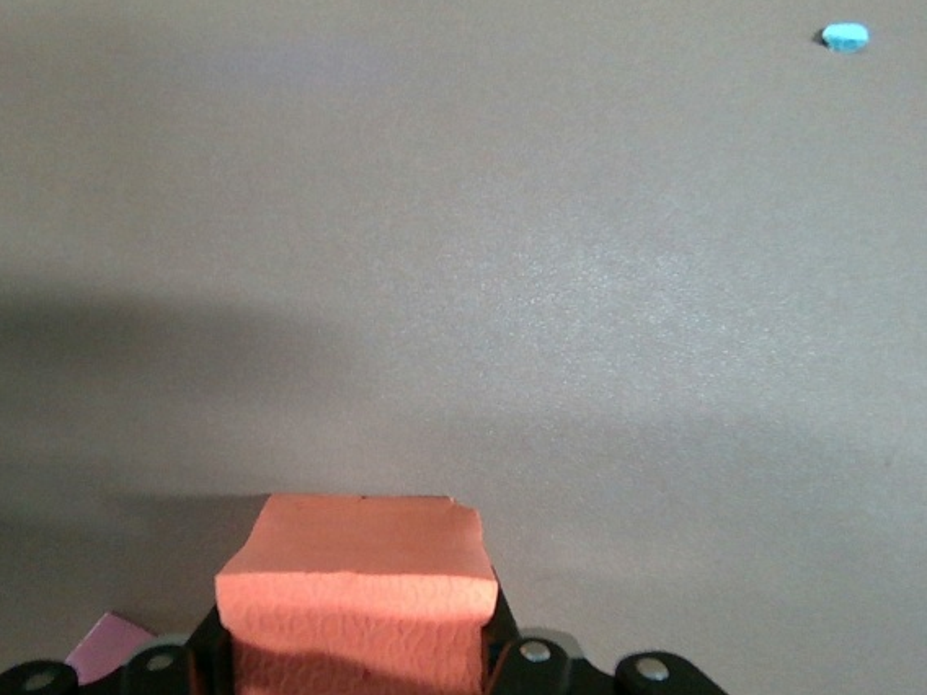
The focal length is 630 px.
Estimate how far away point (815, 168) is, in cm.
18.9
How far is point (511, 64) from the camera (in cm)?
18.1
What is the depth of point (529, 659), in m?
0.11
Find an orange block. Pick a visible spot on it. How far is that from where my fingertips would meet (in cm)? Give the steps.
Where the fingertips would meet: at (366, 591), depth ~ 16.4 cm
Orange block: at (356, 602), depth ~ 11.9 cm
Forward = object depth - fingertip depth = 11.9 - 16.4 = -4.5 cm
Right of the fingertips ~ 0.1 cm
Down from the fingertips ~ -1.4 cm
Distance = sqrt(forward**2 + right**2 + down**2) = sqrt((-4.5)**2 + 0.1**2 + (-1.4)**2) = 4.7 cm
